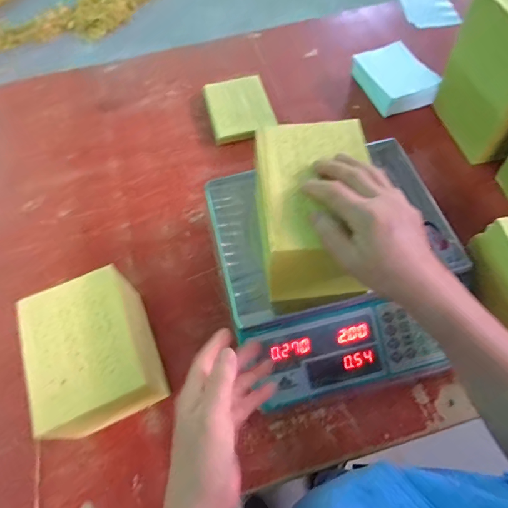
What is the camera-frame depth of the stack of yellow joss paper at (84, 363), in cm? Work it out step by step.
Edge pixels: (62, 283), (107, 427)
Actual size parallel to the image plane ≈ 18.9 cm
Apparent size = √((107 - 62)² + (427 - 283)²) = 151 px
Focal length ≈ 350 px
Depth = focal length · actual size / apparent size = 350 · 18.9 / 151 = 43.8 cm
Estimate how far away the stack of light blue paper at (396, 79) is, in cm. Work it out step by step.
Edge pixels: (368, 98), (439, 76)
Actual size parallel to the image plane ≈ 15.3 cm
Apparent size = √((439 - 368)² + (98 - 76)²) = 74 px
Depth = focal length · actual size / apparent size = 350 · 15.3 / 74 = 72.4 cm
